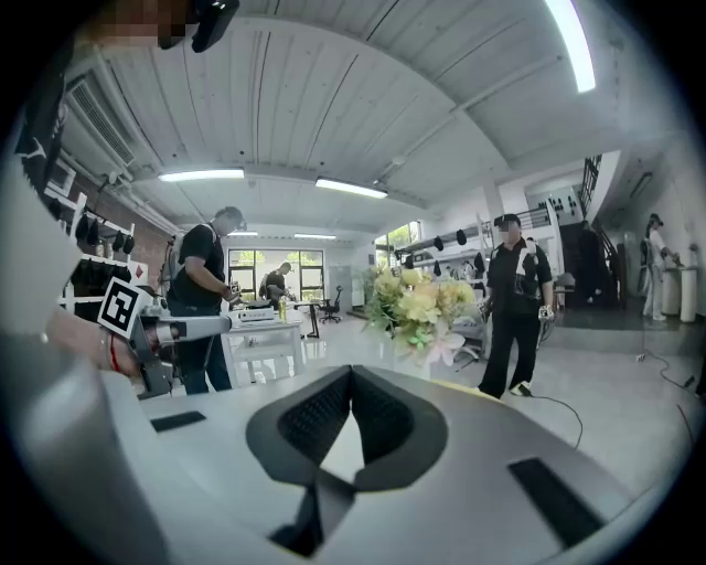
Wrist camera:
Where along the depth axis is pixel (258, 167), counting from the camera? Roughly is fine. 2.1 m
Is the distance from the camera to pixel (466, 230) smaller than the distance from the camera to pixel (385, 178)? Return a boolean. true
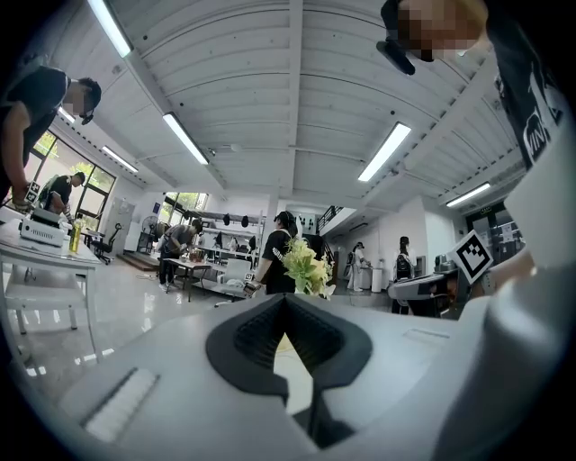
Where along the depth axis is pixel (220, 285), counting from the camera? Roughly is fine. 2.2 m
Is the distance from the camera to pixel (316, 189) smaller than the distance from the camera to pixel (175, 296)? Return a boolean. false
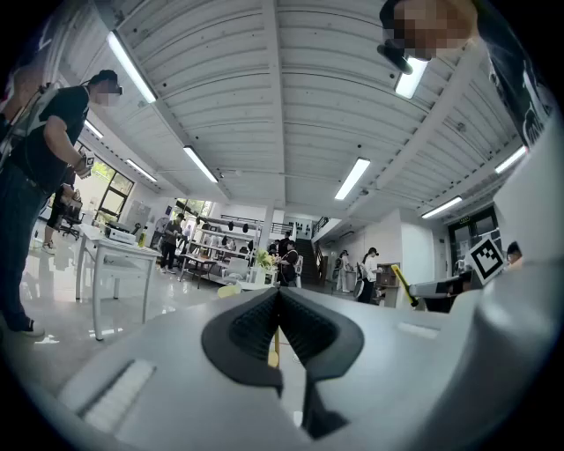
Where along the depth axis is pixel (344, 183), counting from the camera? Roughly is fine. 2.3 m
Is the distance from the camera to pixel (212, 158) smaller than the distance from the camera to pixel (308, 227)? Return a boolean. true
